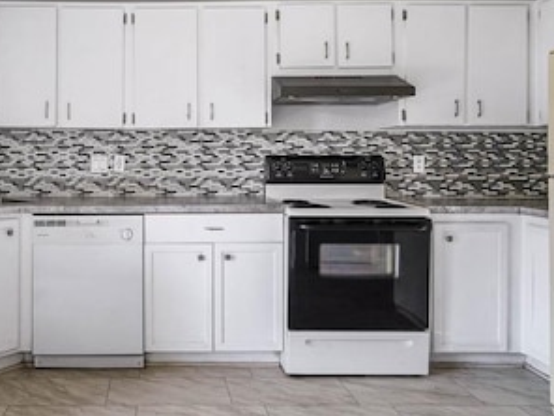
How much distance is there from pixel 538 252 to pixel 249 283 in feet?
5.17

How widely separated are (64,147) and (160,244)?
40.1 inches

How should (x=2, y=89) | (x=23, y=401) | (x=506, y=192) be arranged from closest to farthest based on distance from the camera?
(x=23, y=401) < (x=2, y=89) < (x=506, y=192)

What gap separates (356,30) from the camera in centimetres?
353

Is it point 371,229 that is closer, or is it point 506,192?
point 371,229

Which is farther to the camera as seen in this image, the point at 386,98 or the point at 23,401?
the point at 386,98

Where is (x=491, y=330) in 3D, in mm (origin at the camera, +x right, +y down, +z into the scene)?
(1180, 681, 3553)

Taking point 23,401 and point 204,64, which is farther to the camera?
point 204,64

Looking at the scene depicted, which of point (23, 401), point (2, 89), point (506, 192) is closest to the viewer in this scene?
point (23, 401)

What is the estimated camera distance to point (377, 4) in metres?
3.53

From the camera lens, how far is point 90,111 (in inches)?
128

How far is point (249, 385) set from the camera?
307cm

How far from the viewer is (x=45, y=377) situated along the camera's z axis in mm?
2940

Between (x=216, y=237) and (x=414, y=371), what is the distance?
51.6 inches

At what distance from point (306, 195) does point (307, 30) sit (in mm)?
1048

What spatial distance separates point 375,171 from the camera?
3.82 m

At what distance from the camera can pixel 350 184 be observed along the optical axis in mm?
3772

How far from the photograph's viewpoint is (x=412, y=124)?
143 inches

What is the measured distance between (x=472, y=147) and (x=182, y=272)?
2157mm

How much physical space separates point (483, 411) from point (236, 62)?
2255 mm

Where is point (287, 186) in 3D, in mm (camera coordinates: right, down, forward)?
(44, -149, 3673)

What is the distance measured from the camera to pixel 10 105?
3.13 meters

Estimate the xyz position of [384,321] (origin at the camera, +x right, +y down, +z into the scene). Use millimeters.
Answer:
(556, 606, 3284)
